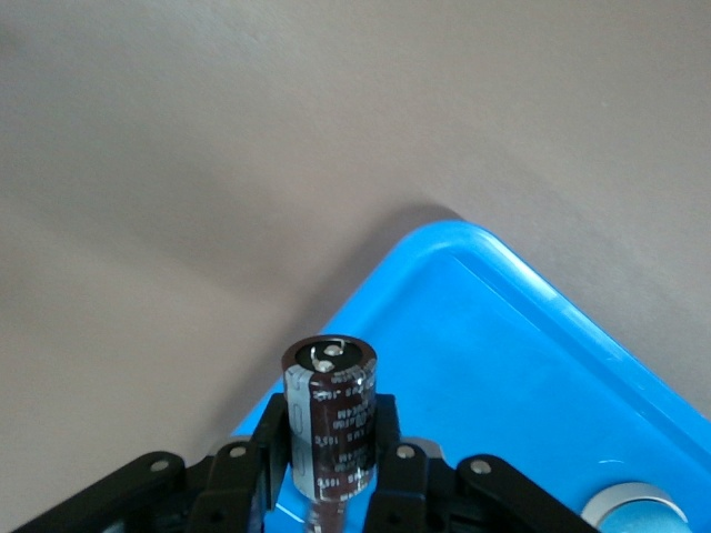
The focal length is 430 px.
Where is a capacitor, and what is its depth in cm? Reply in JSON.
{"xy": [329, 369], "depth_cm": 13.3}
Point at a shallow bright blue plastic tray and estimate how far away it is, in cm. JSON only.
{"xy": [494, 366], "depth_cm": 27.1}
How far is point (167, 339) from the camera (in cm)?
27.7
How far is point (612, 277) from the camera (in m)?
0.256
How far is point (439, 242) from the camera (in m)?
0.221
